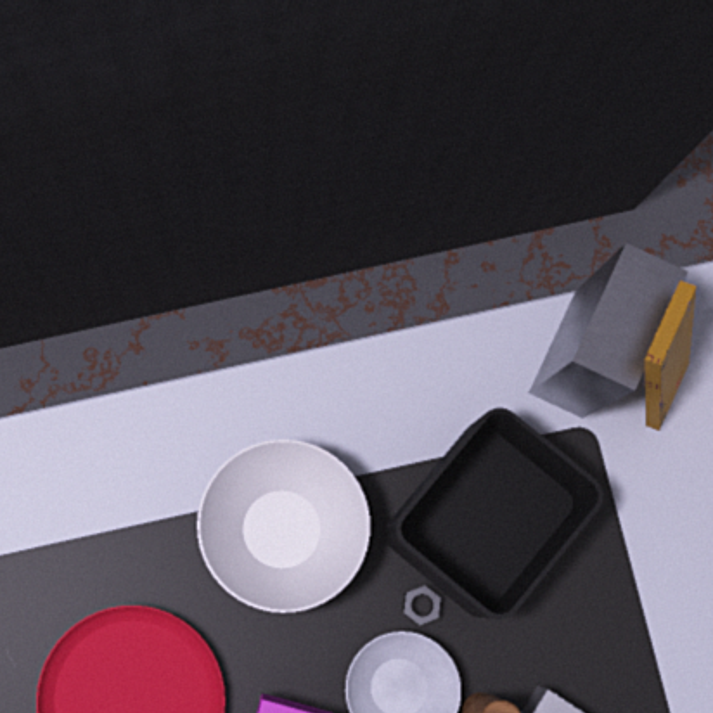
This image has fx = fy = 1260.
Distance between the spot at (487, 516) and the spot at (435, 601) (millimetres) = 77mm
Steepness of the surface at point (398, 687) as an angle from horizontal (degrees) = 0 degrees
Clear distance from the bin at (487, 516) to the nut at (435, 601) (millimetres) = 6mm
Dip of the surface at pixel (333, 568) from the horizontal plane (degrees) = 62 degrees
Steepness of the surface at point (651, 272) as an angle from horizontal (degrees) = 0 degrees
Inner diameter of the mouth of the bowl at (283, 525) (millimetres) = 120mm
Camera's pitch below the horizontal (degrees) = 78 degrees
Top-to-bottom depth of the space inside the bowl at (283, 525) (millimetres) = 58mm
